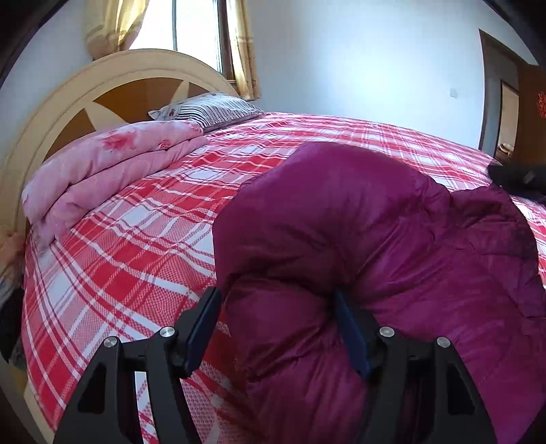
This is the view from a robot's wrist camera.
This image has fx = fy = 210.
[request] How far does the surface at [328, 162] lie from the point of view of this shot? Roughly is fine.
[reply] 0.12 m
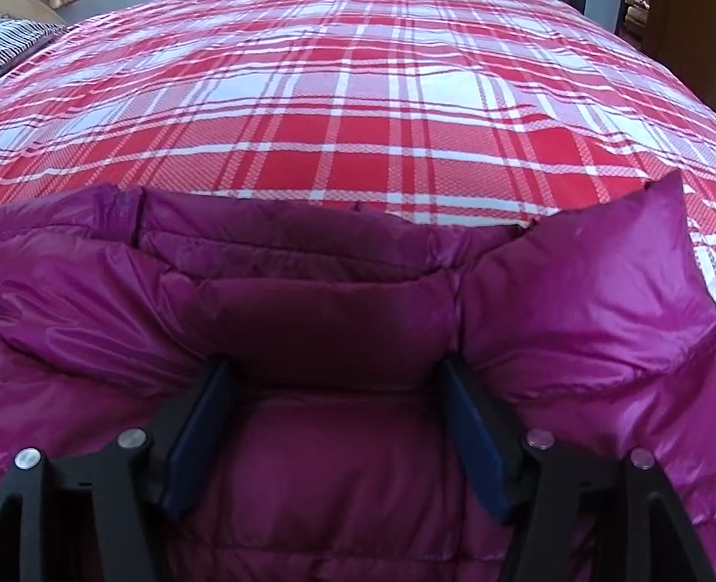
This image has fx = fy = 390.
[request] How far does the surface at [633, 127] lie from the point of view of this shot? Roughly is fine.
[reply] 0.24 m
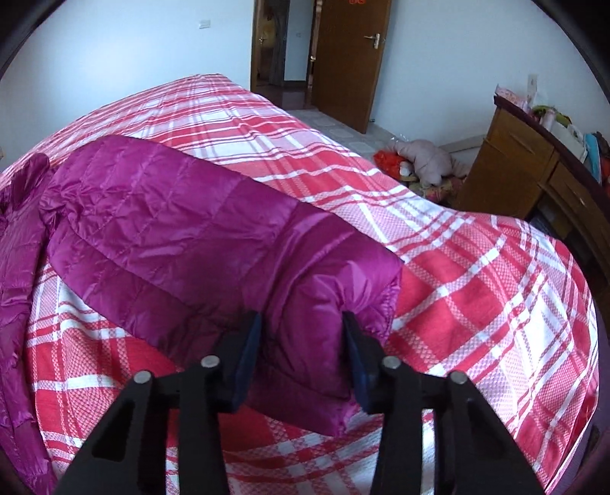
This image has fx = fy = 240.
[request] How far does the surface at [264, 171] lie from the point of view of this shot? Roughly is fine.
[reply] 0.22 m
